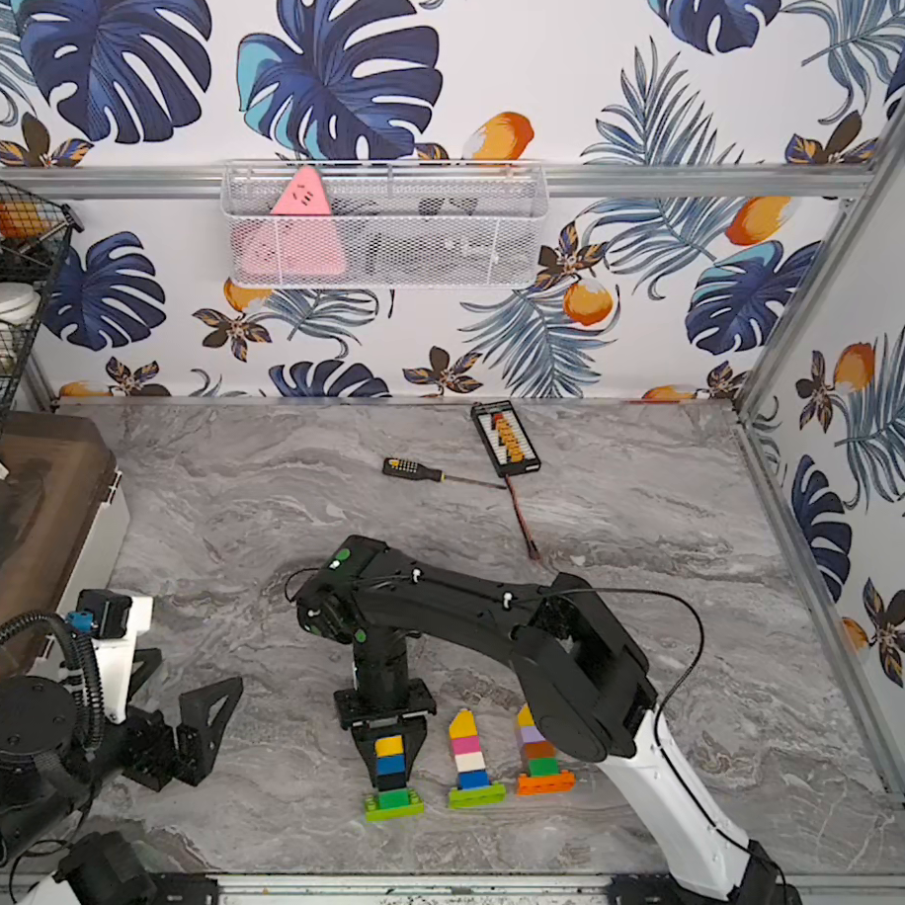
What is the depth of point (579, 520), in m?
1.09
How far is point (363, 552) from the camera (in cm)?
72.4
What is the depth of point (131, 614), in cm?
53.7
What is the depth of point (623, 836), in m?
0.82
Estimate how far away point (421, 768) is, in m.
0.86
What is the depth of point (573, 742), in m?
0.58
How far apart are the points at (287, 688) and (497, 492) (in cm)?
43.0
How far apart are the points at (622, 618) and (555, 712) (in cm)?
9.7
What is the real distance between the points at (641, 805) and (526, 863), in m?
0.23
